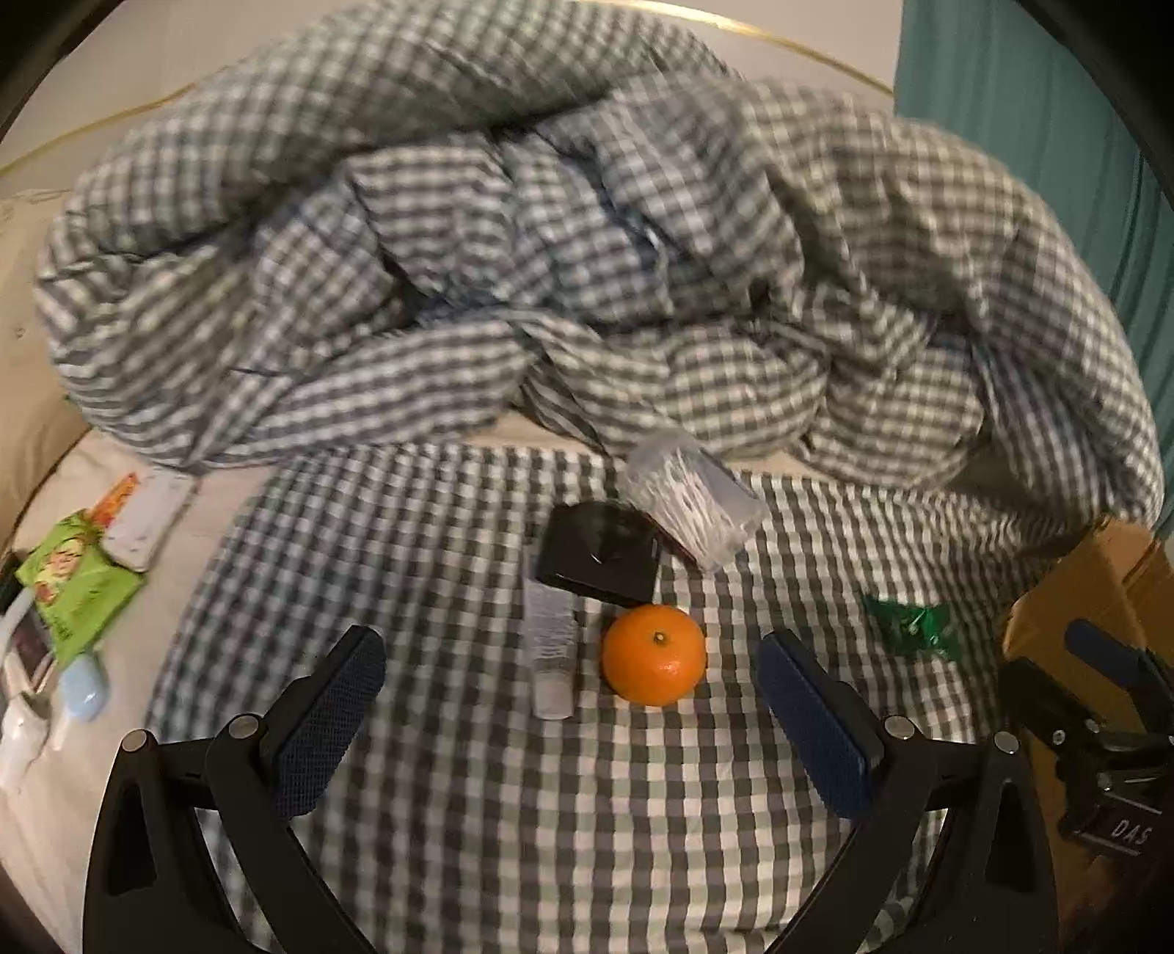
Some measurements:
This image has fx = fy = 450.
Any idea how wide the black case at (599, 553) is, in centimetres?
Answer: 7.1 centimetres
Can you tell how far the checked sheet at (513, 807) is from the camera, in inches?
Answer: 7.2 inches
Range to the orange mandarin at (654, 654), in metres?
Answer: 0.212 metres
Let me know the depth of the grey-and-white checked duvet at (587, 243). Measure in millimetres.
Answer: 278 millimetres
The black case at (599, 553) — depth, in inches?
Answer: 10.0 inches
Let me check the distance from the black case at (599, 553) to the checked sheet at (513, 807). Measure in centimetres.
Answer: 14.6 centimetres
